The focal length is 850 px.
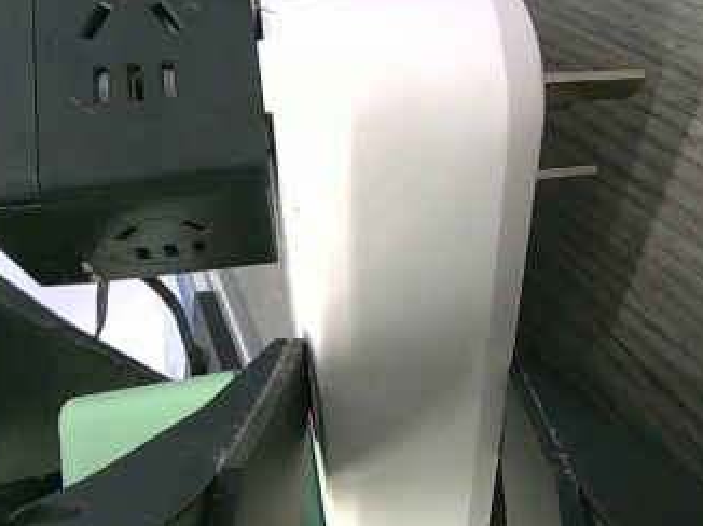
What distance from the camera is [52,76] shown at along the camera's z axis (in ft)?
0.55

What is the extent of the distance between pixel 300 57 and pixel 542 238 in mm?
63

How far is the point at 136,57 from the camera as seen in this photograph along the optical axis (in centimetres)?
17.0

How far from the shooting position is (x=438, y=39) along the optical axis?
0.11m

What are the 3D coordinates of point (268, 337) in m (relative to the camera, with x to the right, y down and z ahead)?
(-0.035, 0.032, 0.365)

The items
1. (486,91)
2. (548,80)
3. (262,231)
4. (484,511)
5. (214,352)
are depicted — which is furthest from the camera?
(214,352)

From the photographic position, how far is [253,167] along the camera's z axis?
167 mm

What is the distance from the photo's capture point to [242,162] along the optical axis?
16.7cm

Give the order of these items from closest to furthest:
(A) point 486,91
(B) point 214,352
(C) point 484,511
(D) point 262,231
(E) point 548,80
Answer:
(A) point 486,91 < (E) point 548,80 < (C) point 484,511 < (D) point 262,231 < (B) point 214,352

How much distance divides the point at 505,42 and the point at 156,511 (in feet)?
0.23

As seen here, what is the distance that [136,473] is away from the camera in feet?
0.29

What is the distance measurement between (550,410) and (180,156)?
0.09m

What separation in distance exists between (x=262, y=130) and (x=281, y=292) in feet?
0.57

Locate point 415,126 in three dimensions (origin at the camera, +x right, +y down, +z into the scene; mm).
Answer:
(8, -17, 106)

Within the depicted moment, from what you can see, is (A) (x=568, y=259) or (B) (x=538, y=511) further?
(A) (x=568, y=259)

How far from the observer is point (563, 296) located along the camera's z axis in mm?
147

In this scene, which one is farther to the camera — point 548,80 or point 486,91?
point 548,80

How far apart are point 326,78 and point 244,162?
0.206 feet

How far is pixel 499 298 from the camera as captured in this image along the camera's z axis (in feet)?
0.40

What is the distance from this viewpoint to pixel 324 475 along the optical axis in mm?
143

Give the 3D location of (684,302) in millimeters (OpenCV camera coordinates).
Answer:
(47, 6, 117)

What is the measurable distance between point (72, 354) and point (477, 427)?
124mm

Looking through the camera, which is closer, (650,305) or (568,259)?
(650,305)
